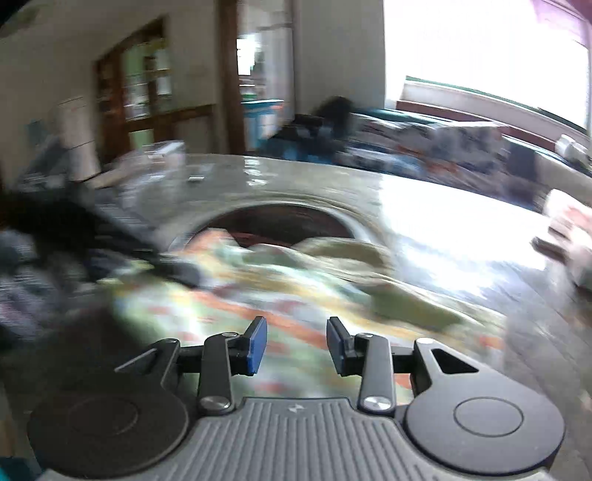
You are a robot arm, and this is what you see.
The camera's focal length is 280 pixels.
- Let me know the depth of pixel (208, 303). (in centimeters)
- 21.2 centimeters
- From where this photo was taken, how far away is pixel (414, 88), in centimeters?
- 206.0 centimeters
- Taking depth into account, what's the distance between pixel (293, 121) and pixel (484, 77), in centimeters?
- 200.5 centimeters
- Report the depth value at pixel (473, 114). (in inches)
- 68.3 inches
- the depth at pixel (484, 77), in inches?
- 68.0 inches
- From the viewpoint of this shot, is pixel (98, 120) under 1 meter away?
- nope
